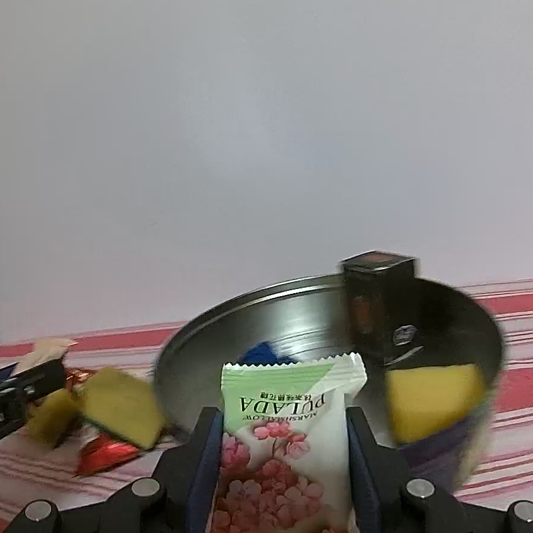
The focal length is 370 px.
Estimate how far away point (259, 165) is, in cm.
44.5
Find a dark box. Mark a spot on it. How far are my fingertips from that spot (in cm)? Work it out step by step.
Where the fingertips would meet: pixel (283, 420), depth ≈ 12.9 cm
Dark box: pixel (380, 280), depth ≈ 30.3 cm
Ahead = object depth − fingertip depth = 30.3 − 12.9 = 17.4 cm
Right of the fingertips ≈ 8.3 cm
Down from the fingertips ≈ -6.8 cm
Straight-line distance = √(ahead² + right² + down²) = √(17.4² + 8.3² + (-6.8)²) = 20.4 cm
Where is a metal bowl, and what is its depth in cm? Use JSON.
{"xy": [300, 316], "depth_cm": 40.0}
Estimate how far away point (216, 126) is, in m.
0.424
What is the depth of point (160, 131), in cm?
42.8
